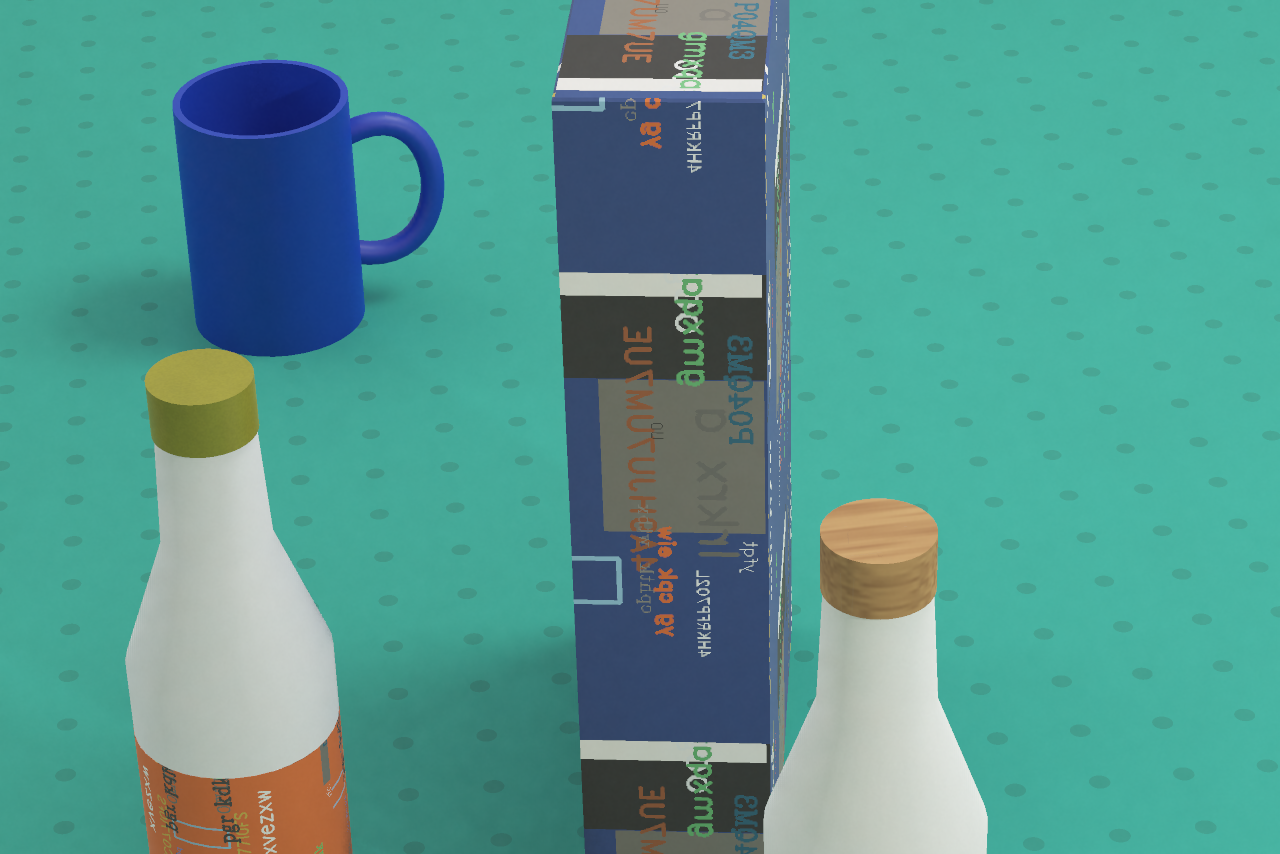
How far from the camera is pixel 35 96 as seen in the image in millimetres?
1625

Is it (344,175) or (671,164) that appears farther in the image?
(344,175)

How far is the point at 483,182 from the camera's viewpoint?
1.541 m

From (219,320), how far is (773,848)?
1.822 feet

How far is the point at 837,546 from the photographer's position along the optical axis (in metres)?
0.880

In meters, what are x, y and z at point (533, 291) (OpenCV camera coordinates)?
(-0.045, -0.057, 1.458)

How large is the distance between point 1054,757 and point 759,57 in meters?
0.327

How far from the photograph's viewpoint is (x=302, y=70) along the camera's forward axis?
142.0cm

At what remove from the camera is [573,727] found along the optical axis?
1.202 metres

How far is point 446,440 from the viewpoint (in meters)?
1.361

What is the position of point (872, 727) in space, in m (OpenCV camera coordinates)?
(0.060, 0.077, 0.899)

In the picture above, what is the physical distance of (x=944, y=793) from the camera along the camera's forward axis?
35.88 inches

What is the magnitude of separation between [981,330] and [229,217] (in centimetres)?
30.7

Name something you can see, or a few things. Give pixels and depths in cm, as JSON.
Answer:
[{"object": "bottle", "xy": [229, 640], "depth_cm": 97.9}]

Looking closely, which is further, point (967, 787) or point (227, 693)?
point (227, 693)

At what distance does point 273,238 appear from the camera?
4.559 feet

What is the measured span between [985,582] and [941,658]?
5.0 cm

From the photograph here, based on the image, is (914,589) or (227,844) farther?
(227,844)
